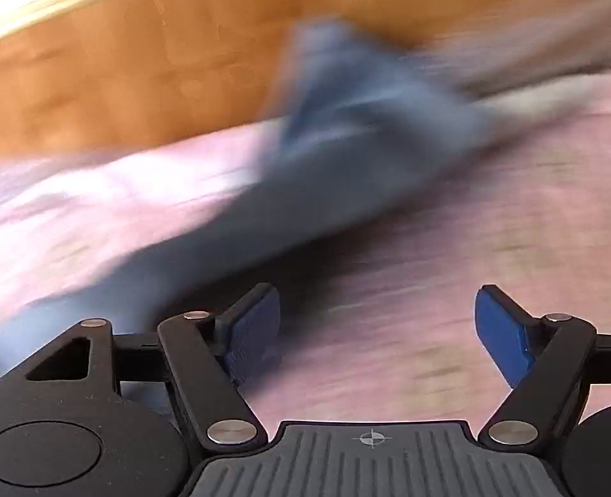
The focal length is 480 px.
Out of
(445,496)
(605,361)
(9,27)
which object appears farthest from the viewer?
(9,27)

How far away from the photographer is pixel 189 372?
0.264ft

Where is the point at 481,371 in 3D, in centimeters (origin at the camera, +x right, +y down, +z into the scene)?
(11.8, 8.6, 30.2)

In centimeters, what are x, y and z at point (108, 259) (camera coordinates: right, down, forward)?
(-20.6, 1.4, 46.6)

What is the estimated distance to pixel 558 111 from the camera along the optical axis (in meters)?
0.441

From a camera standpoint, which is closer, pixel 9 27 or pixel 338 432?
pixel 338 432

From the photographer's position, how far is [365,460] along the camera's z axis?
0.057 meters

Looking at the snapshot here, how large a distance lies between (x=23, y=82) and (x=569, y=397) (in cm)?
57.7

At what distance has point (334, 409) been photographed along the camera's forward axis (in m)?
0.312

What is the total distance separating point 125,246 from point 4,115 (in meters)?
0.230

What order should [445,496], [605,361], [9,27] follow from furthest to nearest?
[9,27] > [605,361] > [445,496]

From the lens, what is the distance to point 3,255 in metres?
0.496

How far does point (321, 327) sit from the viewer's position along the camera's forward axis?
13.98 inches

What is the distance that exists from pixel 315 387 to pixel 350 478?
0.280 metres

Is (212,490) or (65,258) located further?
(65,258)

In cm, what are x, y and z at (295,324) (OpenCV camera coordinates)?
(-0.8, 5.8, 36.0)

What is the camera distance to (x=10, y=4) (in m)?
0.396

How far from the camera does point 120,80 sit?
0.497 meters

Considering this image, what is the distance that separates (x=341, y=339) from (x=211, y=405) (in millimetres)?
281

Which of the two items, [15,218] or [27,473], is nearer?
[27,473]

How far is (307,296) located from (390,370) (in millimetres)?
91

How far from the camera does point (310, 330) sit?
35.5 centimetres

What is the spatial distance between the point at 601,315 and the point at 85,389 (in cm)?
34.2
